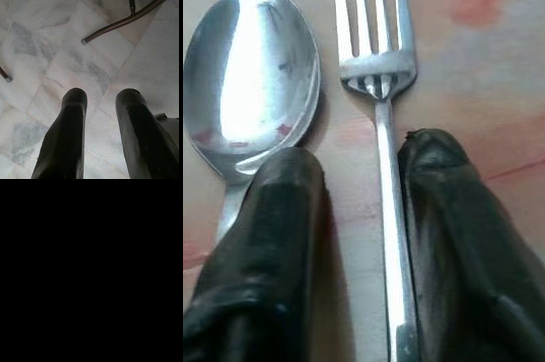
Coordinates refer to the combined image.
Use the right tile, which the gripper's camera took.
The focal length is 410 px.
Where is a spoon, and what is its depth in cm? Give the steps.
Location: (252, 73)
Edge pixels: (185, 126), (320, 86)
Span in the image = sqrt((320 - 185)**2 + (126 - 86)**2) = 141 px
True span ~ 3.9 cm
Depth = focal length * true span / span in the image = 410 * 3.9 / 141 = 11.3 cm
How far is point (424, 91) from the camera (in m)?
0.121
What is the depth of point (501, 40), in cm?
12.8
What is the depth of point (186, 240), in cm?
10.8
